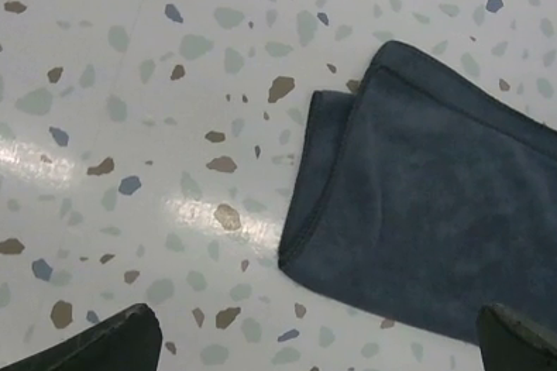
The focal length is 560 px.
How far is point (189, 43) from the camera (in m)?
0.40
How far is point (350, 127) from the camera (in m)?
0.40
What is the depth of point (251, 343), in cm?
39.9
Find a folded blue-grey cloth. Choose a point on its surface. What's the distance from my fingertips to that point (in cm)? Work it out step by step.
Where the fingertips would meet: at (316, 312), depth ≈ 14.9 cm
Folded blue-grey cloth: at (494, 209), depth ≈ 42.5 cm
Ahead = object depth - fingertip depth = 42.5 - 14.9 = 27.6 cm
Right of the fingertips ≈ 13.4 cm
Down from the fingertips ≈ -4.5 cm
Distance = √(ahead² + right² + down²) = √(27.6² + 13.4² + (-4.5)²) = 31.0 cm
